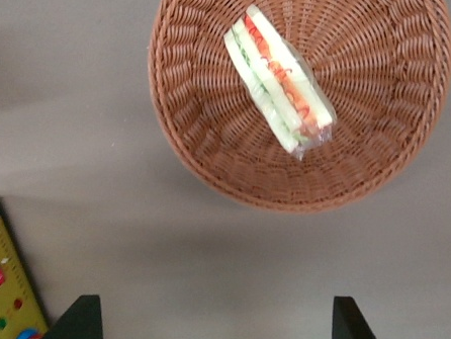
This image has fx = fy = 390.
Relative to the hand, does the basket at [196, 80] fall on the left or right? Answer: left
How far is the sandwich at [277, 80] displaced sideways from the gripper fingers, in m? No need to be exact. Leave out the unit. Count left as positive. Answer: -0.04
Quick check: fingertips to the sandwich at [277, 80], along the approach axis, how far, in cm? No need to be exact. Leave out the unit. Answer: 20
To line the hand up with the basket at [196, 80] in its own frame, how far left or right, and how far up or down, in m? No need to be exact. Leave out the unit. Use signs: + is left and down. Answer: (0.04, -0.11)
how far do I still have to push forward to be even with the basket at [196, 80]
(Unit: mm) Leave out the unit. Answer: 290
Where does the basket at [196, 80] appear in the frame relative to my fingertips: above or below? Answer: above
